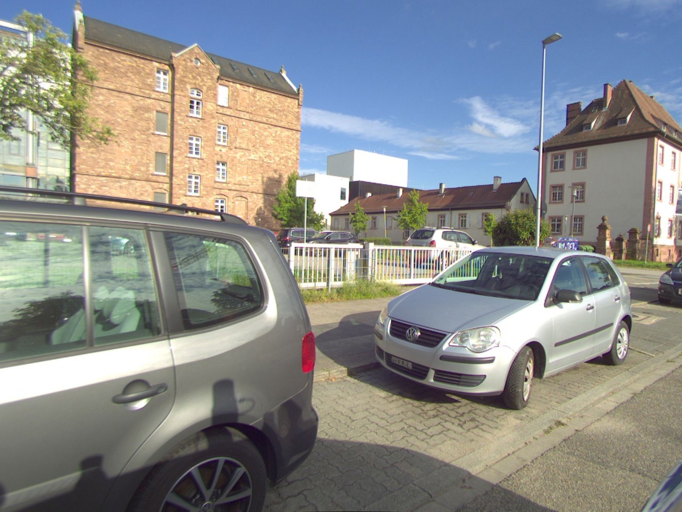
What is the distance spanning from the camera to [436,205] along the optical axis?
58.7m

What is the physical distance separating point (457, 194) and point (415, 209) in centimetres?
773

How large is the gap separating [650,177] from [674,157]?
17.8 ft

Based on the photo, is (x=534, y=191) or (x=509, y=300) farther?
(x=534, y=191)

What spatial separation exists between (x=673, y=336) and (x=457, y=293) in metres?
5.09

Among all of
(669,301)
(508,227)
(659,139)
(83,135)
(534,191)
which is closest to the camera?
(83,135)

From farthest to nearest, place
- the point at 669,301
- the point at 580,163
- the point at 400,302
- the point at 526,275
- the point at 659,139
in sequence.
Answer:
the point at 580,163 → the point at 659,139 → the point at 669,301 → the point at 526,275 → the point at 400,302

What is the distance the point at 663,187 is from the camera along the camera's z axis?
3936cm

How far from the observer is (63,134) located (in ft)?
25.2

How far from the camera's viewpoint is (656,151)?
3761 cm

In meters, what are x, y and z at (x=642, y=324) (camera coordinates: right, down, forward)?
(5.61, 1.22, 7.70)

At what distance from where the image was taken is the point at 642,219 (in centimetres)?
3847

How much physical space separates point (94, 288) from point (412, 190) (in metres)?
55.1

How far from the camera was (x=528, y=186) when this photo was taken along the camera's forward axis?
168ft

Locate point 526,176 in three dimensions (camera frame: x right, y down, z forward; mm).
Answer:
(22771, -9350, 51108)

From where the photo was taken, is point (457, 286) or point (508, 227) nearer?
point (457, 286)

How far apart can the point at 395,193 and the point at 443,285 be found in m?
66.2

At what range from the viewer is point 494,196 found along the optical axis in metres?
52.4

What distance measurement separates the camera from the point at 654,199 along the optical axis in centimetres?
3773

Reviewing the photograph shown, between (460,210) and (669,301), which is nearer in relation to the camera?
(669,301)

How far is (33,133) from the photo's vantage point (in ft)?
24.9

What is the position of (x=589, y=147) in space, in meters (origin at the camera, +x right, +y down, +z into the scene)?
(25.34, -10.62, 42.19)

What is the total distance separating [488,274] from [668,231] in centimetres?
4587
